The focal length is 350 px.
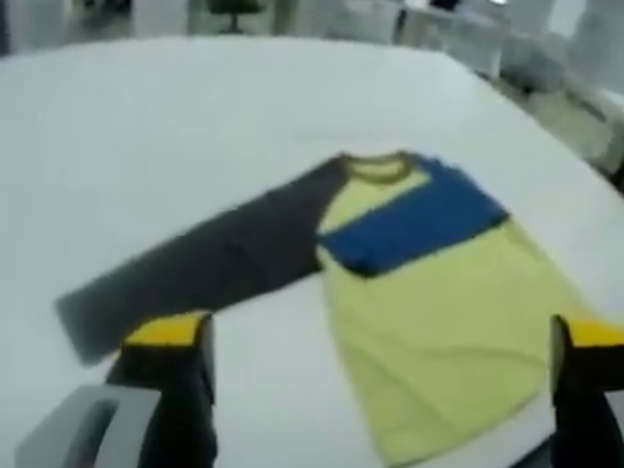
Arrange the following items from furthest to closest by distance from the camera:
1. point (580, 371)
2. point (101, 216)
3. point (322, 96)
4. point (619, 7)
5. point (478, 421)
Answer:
point (619, 7)
point (322, 96)
point (101, 216)
point (478, 421)
point (580, 371)

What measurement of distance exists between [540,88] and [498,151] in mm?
3008

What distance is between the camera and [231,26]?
2.806m

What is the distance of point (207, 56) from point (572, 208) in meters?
0.958

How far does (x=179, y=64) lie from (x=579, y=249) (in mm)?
974

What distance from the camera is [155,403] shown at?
74 mm

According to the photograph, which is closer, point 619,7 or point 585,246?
point 585,246

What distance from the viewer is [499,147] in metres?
0.682

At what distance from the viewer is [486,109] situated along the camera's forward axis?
83.2cm

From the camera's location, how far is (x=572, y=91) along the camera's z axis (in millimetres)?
3571

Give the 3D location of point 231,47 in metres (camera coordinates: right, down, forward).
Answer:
(-0.252, -0.512, 0.868)

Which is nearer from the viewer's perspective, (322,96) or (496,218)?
(496,218)

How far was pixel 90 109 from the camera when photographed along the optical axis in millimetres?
569

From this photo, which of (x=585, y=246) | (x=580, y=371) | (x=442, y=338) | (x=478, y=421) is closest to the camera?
(x=580, y=371)

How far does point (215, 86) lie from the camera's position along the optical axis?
690mm

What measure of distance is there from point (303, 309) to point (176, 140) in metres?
0.362

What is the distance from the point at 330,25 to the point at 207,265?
7.418 ft

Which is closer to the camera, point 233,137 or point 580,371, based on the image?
point 580,371

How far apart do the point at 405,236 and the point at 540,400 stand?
0.915 ft

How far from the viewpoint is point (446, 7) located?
2.325 metres

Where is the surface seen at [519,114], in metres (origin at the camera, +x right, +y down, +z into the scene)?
(0.615, -0.346, 0.853)

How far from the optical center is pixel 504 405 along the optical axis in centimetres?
29.4

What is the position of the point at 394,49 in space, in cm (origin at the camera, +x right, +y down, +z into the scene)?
(27.6, -65.1, 107.4)
